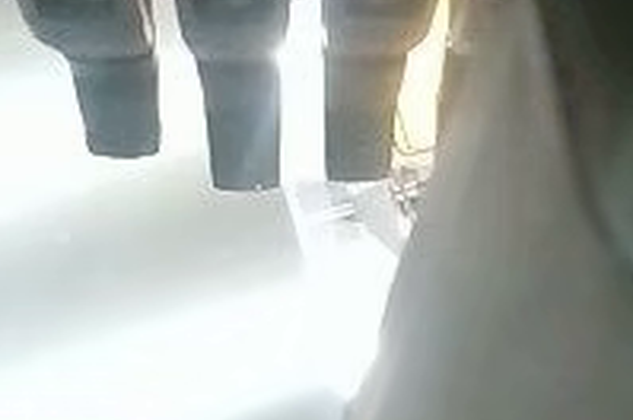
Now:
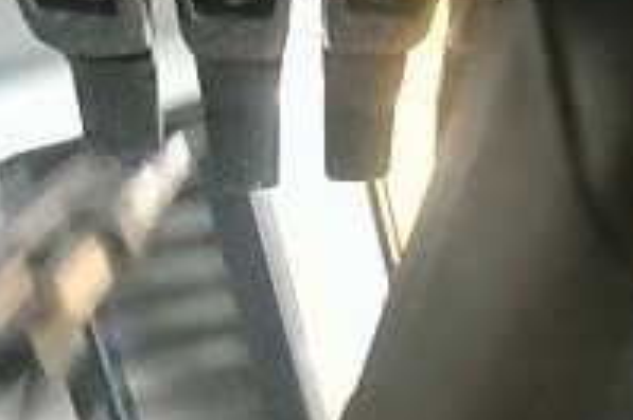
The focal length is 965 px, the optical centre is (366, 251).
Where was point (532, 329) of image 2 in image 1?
on the gripper
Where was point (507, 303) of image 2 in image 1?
on the gripper
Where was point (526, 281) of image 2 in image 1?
on the gripper
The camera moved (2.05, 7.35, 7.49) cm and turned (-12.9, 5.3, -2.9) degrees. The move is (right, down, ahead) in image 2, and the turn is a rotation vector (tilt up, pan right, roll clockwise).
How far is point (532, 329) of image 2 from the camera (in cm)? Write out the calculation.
Same point in image 1: it moves with the camera, so can't triangulate
Depth by eye ≈ 5.1 cm
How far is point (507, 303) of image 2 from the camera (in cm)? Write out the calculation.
Same point in image 1: it moves with the camera, so can't triangulate
Depth by eye ≈ 5.3 cm
